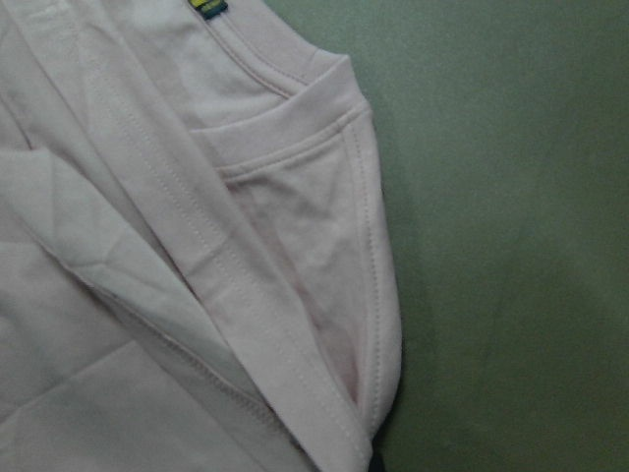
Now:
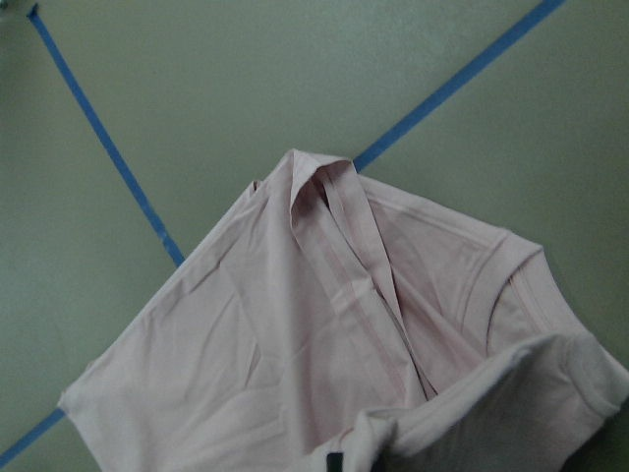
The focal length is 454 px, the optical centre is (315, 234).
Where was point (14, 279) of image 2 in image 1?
out of view
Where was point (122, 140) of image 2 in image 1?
out of view
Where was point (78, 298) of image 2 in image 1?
out of view
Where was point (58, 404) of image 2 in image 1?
out of view
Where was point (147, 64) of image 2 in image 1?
out of view
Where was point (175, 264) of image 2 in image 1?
out of view
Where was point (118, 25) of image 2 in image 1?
out of view
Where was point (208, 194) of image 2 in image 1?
out of view
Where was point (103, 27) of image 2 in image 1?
out of view
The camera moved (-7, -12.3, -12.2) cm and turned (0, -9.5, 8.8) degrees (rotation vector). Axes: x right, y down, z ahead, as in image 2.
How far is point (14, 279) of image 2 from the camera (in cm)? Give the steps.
Same point in image 1: out of view, so can't triangulate
Estimated depth ≈ 42.7 cm
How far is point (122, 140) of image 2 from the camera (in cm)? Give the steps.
Same point in image 1: out of view, so can't triangulate
Estimated depth ≈ 40.0 cm
